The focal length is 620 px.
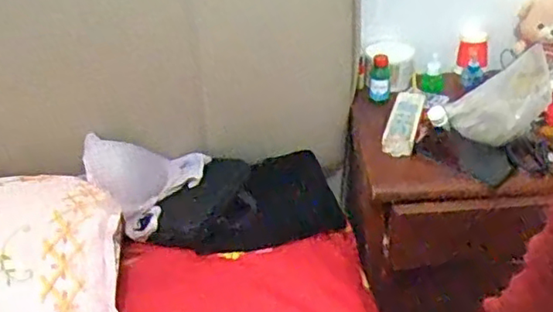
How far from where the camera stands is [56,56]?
0.937m

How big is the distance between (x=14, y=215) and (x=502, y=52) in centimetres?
100.1

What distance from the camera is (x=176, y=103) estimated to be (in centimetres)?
121.1

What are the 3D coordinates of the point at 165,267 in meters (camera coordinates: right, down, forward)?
(-0.181, 0.182, 1.010)

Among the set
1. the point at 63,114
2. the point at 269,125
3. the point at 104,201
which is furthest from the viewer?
the point at 269,125

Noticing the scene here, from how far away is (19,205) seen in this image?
934mm

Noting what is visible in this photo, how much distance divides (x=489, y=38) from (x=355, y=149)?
377 millimetres

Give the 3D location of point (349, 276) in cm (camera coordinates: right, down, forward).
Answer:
(12.4, 20.5, 105.3)

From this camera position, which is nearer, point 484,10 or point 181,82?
point 181,82

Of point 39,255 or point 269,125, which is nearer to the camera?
point 39,255

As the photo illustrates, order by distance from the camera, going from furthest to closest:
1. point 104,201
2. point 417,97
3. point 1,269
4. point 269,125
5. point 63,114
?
point 269,125 → point 417,97 → point 63,114 → point 104,201 → point 1,269

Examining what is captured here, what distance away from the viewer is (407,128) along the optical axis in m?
1.106

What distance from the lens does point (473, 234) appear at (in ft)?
3.269

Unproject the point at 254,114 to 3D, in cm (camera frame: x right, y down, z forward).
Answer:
(-4.9, -8.9, 133.5)

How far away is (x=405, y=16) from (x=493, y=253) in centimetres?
50.0

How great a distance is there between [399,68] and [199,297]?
603mm

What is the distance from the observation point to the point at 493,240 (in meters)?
0.990

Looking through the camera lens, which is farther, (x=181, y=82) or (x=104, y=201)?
(x=181, y=82)

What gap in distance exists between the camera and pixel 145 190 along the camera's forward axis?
1.137 metres

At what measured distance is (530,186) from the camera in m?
0.992

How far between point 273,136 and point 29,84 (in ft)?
1.873

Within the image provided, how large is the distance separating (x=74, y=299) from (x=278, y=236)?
419 mm

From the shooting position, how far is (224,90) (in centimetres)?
123.5
